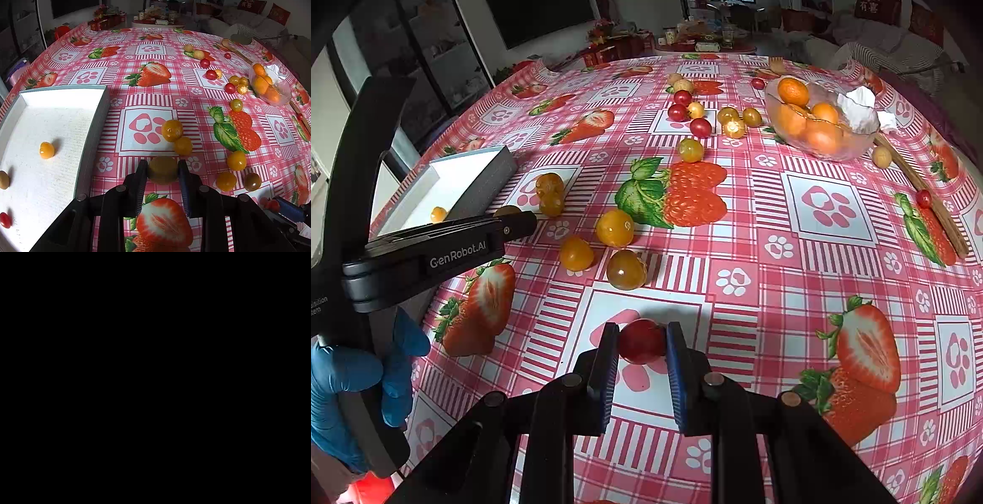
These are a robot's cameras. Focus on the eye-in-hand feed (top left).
How far back from the lens is the olive-green cherry tomato @ <162, 172> (inches)? Answer in JSON.
Answer: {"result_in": 4.0}
What is the distance between the white tray @ <92, 132> and the olive-green cherry tomato @ <162, 172>, measured point to point (inches)? Answer in JSON.
Answer: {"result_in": 3.0}
Which is further into the scene, pixel <175, 25> or the white tray @ <92, 132>? Answer in JSON.
Answer: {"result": "pixel <175, 25>"}
What distance separates pixel <265, 189> from the camera (inches)? Answer in JSON.
Answer: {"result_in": 4.5}
Find the depth of pixel <120, 131>. Measure in inches. Answer in JSON.
Answer: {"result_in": 6.2}
Which has the larger distance to the camera, pixel <103, 211> or pixel <153, 103>? Answer in JSON.
Answer: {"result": "pixel <153, 103>"}
What is the range offset of pixel <196, 17> behind pixel <152, 220> (inches)? Answer in JSON.
Answer: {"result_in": 92.7}
Between pixel <103, 211> and pixel <175, 25>, what's the distance (inches)? Answer in JSON.
Answer: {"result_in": 71.7}
